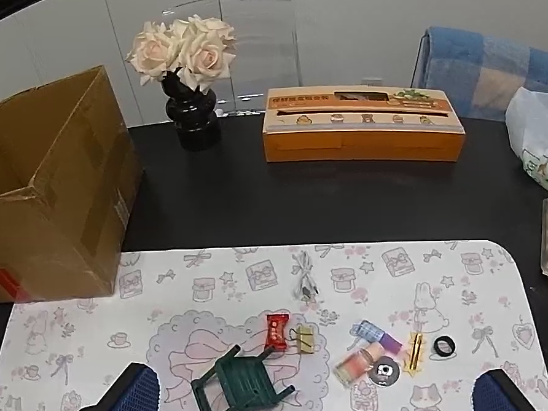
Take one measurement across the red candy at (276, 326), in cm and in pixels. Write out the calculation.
True size: about 4.9 cm
Endpoints: (276, 352), (277, 312)
Size in the image = sqrt((277 - 276)^2 + (352 - 312)^2) = 40 px
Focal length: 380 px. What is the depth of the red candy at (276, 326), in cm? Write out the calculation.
Distance = focal length * true size / size in the image = 380 * 4.9 / 40 = 46.6 cm
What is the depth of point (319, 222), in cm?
56.2
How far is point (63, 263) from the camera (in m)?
0.413
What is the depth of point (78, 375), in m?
0.414
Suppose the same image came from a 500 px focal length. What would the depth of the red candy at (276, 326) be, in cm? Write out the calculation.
Distance = focal length * true size / size in the image = 500 * 4.9 / 40 = 61.2 cm
